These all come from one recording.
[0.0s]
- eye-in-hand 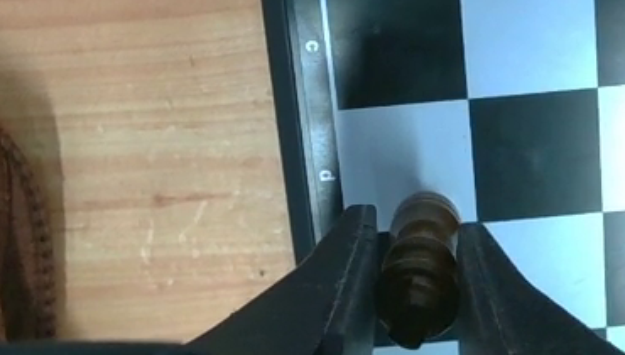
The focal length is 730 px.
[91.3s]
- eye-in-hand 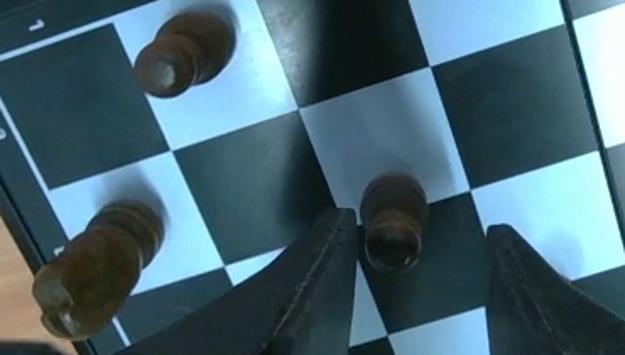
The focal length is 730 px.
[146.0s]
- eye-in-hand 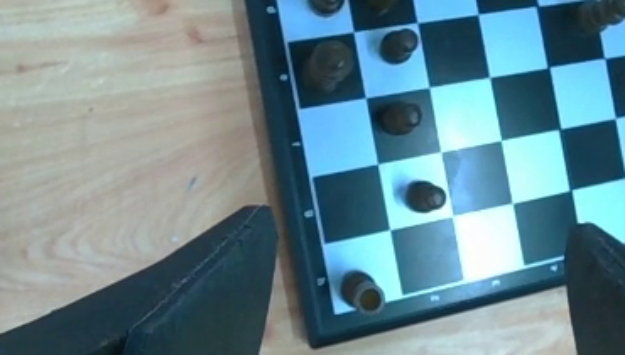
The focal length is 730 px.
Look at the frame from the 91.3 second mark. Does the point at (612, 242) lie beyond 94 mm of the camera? yep
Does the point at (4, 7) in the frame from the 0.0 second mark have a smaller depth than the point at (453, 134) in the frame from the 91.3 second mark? nope
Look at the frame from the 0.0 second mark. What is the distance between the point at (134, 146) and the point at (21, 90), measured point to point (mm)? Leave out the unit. 32
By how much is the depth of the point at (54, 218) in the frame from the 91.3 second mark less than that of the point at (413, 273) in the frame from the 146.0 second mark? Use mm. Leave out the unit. 160
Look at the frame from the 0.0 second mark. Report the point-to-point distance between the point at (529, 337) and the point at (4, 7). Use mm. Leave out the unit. 168
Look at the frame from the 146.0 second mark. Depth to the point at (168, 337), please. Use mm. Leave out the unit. 94
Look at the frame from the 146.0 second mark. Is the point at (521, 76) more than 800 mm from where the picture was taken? nope
